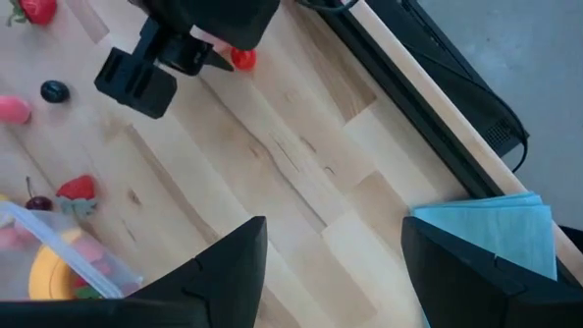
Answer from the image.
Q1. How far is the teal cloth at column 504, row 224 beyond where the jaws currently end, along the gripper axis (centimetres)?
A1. 15.2

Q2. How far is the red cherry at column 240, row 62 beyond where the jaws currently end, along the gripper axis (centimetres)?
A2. 24.9

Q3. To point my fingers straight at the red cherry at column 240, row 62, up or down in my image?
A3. up

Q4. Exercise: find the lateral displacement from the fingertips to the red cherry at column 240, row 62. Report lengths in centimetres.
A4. left: 8.4

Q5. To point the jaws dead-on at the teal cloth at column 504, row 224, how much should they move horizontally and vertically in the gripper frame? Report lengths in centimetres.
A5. right: 15.9, down: 8.3

